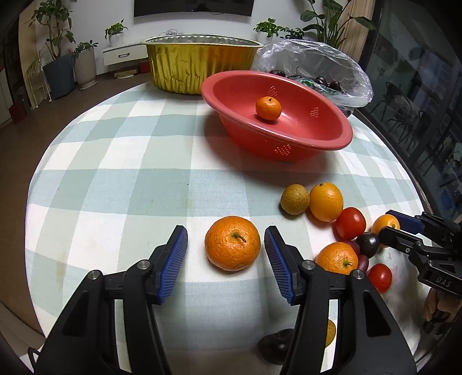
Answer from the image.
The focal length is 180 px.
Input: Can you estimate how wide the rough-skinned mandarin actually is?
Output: 37 mm
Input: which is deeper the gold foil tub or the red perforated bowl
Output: the gold foil tub
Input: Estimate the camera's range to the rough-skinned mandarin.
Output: 107 mm
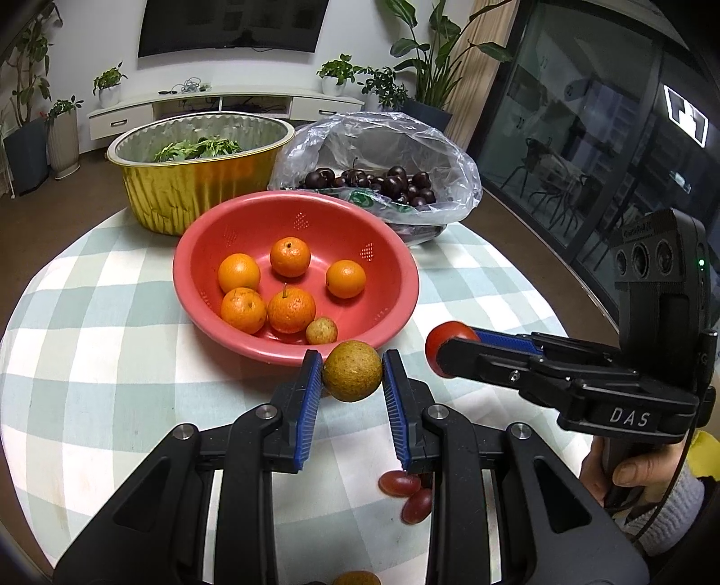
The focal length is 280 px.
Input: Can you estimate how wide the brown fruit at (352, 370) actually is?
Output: 25 mm
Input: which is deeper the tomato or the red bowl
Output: the red bowl
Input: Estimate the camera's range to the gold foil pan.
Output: 223 mm
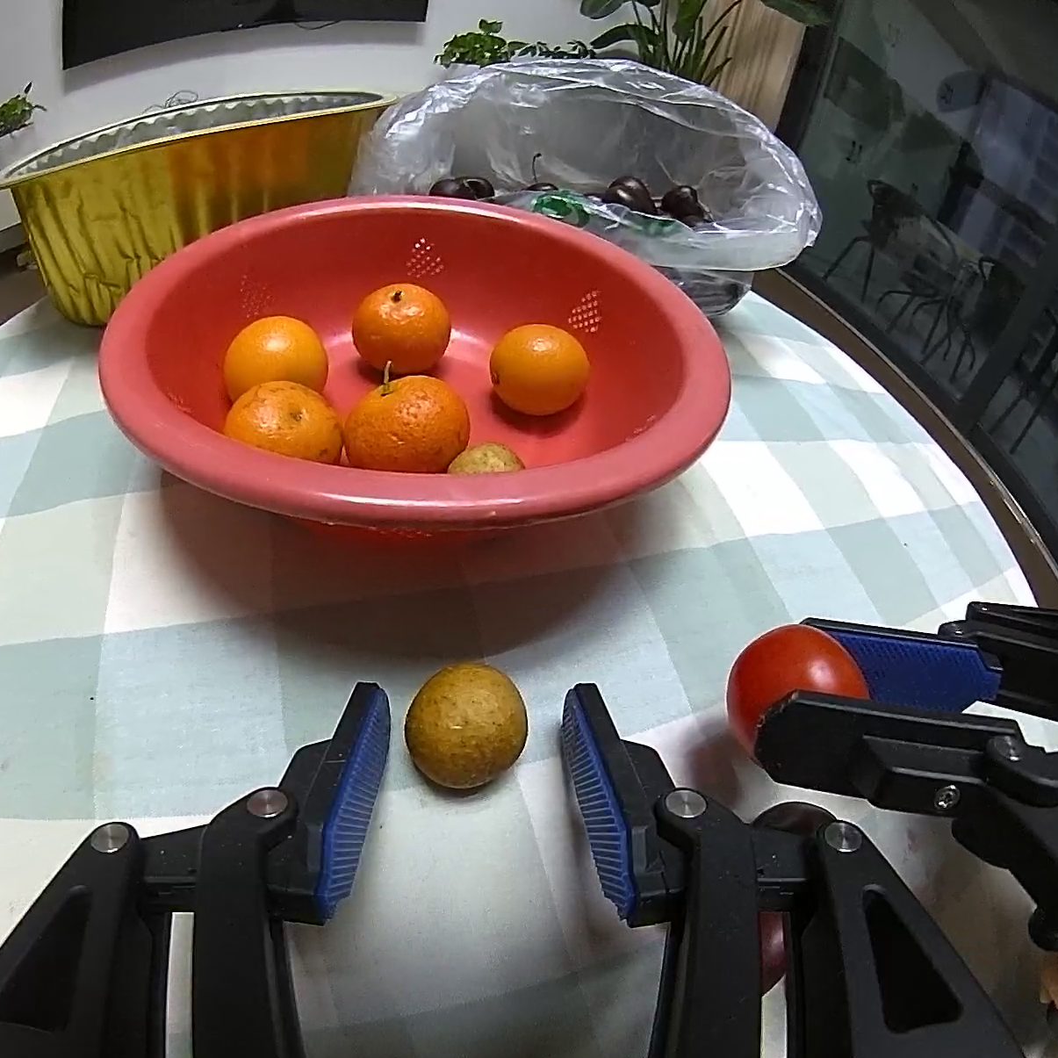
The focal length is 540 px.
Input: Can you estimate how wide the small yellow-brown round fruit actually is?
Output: 28 mm
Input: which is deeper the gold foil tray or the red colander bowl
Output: the gold foil tray
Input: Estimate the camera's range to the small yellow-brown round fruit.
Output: 107 mm
